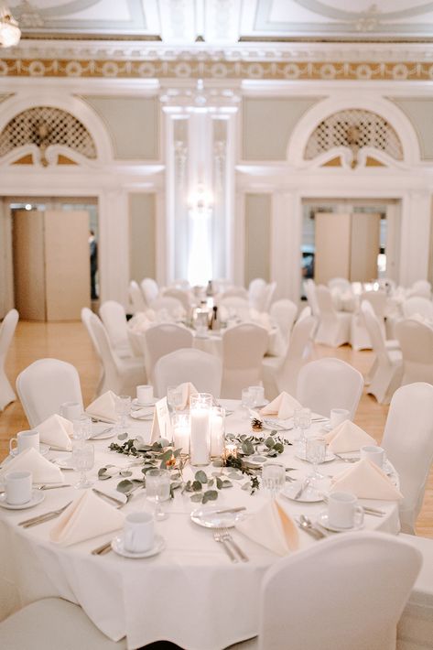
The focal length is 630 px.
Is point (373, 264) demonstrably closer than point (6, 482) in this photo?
No

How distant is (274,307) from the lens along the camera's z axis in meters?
7.19

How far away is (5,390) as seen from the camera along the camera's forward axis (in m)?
5.92

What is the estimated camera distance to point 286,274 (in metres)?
11.6

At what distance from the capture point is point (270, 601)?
59.5 inches

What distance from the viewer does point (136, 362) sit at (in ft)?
18.1

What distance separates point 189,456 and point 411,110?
1041 cm

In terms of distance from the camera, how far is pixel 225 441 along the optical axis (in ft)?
8.58

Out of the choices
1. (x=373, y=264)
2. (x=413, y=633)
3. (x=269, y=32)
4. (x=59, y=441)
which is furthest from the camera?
(x=373, y=264)

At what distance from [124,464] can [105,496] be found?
0.30 meters

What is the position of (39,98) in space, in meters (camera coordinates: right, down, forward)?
(-3.09, -3.96, 11.05)

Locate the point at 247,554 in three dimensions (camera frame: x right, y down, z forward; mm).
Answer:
(88, 645, 1776)

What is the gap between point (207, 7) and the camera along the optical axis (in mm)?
9688

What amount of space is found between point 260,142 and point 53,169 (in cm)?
371

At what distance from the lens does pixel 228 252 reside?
11.3 metres

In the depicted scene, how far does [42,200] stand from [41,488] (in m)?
10.4

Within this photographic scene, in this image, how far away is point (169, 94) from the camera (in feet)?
35.8

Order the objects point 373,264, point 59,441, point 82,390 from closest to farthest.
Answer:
point 59,441, point 82,390, point 373,264

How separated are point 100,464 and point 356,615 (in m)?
1.19

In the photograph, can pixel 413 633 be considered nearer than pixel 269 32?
Yes

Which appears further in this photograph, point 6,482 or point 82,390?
point 82,390

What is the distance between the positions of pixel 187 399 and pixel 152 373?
2.07m

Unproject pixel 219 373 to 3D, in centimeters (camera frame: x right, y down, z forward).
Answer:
(2, 29, 385)
